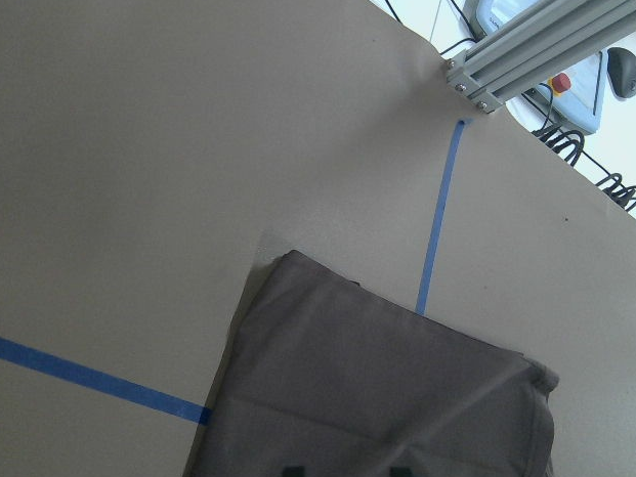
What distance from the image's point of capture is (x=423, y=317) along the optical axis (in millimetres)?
411

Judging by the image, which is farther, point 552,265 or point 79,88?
point 552,265

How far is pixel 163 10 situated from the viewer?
34.8cm

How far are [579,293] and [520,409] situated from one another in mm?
175

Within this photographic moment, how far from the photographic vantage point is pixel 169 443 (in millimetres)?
285

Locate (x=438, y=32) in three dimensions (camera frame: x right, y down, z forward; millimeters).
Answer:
(173, -296, 683)

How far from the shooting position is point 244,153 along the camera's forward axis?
357 mm

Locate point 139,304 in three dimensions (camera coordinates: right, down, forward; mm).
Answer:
(-110, 41, 294)

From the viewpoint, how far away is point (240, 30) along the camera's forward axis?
0.380 m

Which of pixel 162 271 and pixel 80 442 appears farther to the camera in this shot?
pixel 162 271

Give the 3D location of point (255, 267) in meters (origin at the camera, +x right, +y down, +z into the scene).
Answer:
(-0.045, 0.021, 0.340)

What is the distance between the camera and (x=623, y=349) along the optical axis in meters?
0.564

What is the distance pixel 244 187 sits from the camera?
350 millimetres

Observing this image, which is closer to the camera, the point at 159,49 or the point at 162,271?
the point at 162,271

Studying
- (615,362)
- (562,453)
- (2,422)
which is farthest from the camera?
(615,362)

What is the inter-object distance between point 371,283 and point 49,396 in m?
0.237

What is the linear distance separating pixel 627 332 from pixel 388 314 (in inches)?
14.62

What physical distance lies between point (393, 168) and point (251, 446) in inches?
10.25

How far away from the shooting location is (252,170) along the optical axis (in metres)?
0.356

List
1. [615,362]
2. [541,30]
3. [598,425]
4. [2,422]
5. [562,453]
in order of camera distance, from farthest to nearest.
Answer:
1. [615,362]
2. [598,425]
3. [562,453]
4. [541,30]
5. [2,422]

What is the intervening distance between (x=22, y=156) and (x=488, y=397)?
0.407 meters

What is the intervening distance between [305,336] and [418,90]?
0.275 m

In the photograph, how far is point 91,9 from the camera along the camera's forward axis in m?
0.320
